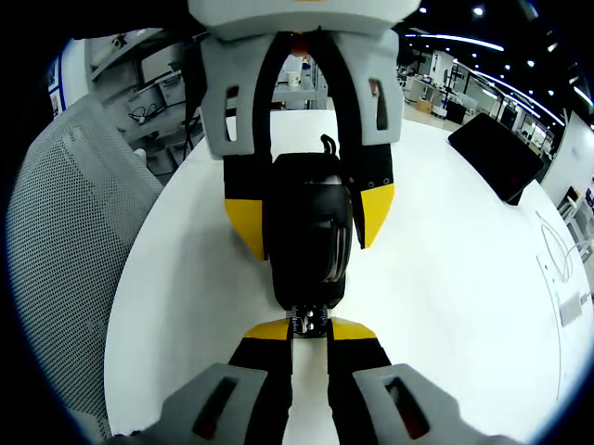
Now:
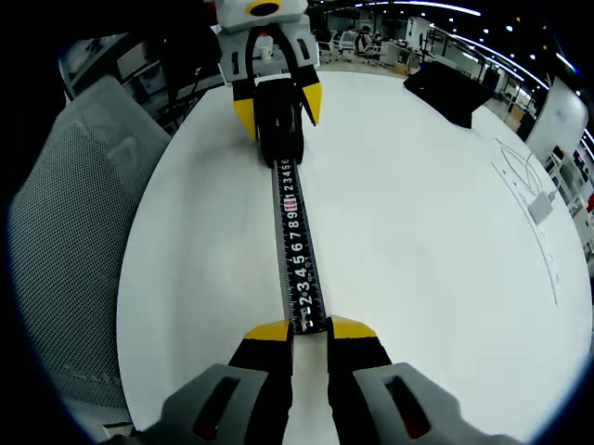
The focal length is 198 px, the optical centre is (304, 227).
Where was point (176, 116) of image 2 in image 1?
[193, 134]
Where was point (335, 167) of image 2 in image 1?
[379, 309]
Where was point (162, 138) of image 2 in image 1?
[152, 186]
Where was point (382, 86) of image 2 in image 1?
[425, 139]
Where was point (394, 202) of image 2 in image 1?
[441, 362]
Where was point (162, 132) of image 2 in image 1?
[152, 177]
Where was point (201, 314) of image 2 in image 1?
out of view
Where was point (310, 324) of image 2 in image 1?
moved
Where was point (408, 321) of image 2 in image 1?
out of view
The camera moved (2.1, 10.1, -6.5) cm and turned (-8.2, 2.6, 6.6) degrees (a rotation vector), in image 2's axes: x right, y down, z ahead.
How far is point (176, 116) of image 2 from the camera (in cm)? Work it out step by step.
Match in image 1: (193, 134)
Lens distortion: too large to triangulate
Depth by eye ≈ 106.7 cm
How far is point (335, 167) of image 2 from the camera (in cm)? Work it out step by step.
Match in image 1: (379, 309)
Lens distortion: too large to triangulate
Depth by eye ≈ 20.6 cm
